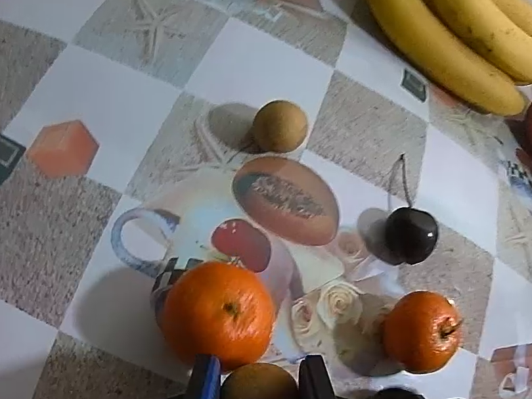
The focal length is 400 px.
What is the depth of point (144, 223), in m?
0.162
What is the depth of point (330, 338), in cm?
17.4
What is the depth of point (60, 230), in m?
0.150
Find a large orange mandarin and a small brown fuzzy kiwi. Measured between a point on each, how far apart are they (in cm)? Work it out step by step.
Large orange mandarin: pixel (219, 313), depth ≈ 12.8 cm
Small brown fuzzy kiwi: pixel (259, 398), depth ≈ 11.9 cm
Difference across the image ≈ 2.9 cm
Depth difference = 12.8 - 11.9 = 0.9 cm
Total distance = sqrt(difference across the image^2 + depth difference^2) = sqrt(2.9^2 + 0.9^2) = 3.0 cm
